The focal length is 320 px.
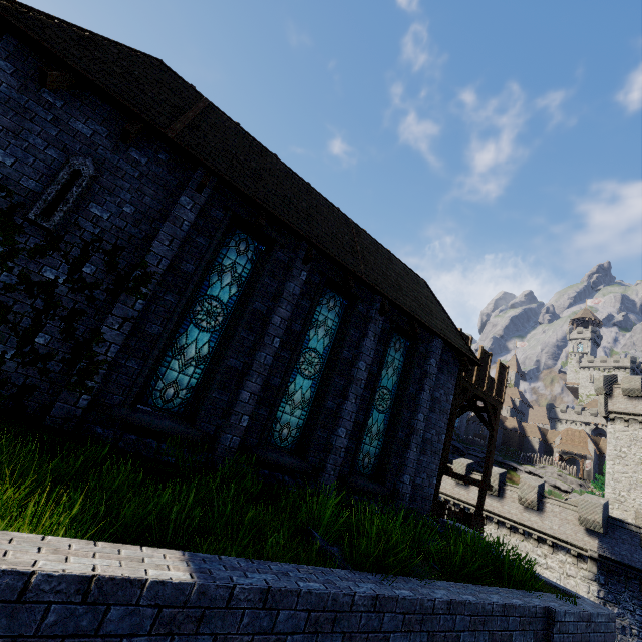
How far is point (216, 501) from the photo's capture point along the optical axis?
5652 mm

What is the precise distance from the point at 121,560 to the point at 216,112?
10.6 m

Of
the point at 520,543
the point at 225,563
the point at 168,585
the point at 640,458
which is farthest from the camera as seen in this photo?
the point at 640,458

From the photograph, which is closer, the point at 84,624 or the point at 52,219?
the point at 84,624

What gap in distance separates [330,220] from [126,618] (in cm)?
1009

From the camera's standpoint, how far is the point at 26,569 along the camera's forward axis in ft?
6.94

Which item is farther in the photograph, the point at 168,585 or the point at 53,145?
the point at 53,145

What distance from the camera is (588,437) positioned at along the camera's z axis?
6156 cm

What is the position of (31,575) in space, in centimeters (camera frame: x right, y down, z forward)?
(-192, 168, 213)

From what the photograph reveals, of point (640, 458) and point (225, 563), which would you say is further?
point (640, 458)

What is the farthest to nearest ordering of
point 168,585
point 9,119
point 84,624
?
point 9,119
point 168,585
point 84,624

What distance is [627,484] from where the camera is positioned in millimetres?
27562

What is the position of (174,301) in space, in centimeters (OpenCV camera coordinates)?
(-314, -42, 685)

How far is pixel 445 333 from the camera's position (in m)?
12.0

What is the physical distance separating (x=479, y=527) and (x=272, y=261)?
16458mm

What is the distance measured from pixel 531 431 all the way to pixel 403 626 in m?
82.1

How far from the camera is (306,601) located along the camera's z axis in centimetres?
321

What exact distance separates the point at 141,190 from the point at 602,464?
83785 mm

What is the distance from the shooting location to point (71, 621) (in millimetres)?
2217

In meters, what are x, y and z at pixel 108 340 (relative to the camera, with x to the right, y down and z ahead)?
(-3.93, 0.36, 5.95)

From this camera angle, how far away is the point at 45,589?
2.16 m

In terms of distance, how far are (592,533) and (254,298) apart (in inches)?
1155

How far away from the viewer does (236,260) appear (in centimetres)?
796
